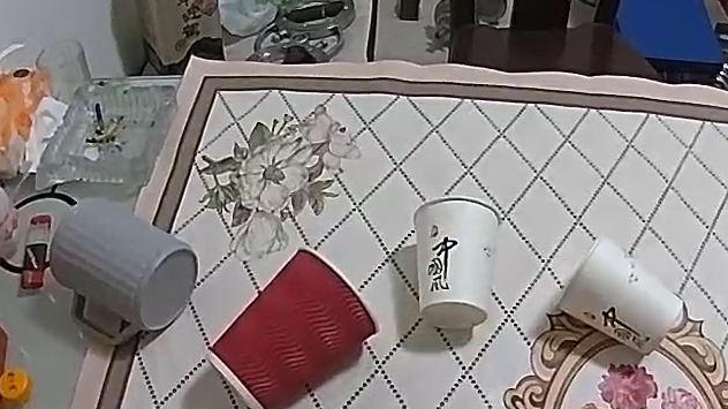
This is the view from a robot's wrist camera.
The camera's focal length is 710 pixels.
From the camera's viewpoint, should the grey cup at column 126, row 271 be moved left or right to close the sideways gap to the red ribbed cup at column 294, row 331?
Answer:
Right.
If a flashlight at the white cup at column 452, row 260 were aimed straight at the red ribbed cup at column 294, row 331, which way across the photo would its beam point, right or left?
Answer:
Left.
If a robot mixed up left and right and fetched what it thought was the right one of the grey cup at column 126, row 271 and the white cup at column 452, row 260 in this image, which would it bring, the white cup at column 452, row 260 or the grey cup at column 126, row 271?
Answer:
The grey cup.
